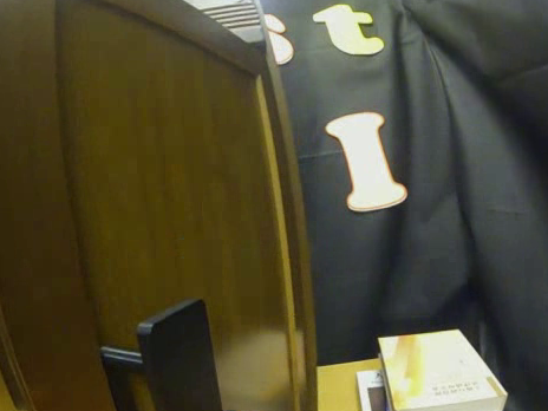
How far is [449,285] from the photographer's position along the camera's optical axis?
996 millimetres

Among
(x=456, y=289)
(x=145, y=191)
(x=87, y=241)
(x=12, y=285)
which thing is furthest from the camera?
(x=456, y=289)

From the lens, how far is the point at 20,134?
106 mm

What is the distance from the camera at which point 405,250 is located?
1.044 meters

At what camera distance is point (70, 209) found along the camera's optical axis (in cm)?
12.5

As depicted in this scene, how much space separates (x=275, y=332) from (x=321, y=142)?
84.6 centimetres

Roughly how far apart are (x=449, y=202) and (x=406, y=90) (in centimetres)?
40.9

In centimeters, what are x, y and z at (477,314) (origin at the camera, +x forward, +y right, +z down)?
(92.0, 59.0, 31.6)

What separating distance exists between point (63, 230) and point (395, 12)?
4.671ft

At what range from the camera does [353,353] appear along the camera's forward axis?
3.365ft

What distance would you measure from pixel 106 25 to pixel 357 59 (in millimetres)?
1117

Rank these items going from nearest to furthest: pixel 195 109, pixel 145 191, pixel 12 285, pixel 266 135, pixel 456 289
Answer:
pixel 12 285, pixel 145 191, pixel 195 109, pixel 266 135, pixel 456 289

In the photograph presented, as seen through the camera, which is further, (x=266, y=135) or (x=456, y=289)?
(x=456, y=289)

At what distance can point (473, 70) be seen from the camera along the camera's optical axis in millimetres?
848

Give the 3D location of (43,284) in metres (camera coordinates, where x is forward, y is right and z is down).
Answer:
(0.108, -0.077, 0.028)

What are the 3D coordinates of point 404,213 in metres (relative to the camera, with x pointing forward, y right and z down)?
(1.053, 0.378, 0.015)

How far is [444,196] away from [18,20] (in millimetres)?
1102

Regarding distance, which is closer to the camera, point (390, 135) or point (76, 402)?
point (76, 402)

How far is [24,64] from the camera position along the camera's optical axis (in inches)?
4.20

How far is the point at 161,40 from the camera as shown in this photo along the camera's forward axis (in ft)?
0.631

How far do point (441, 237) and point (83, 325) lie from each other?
1.058 meters

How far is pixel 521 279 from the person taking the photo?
749 millimetres
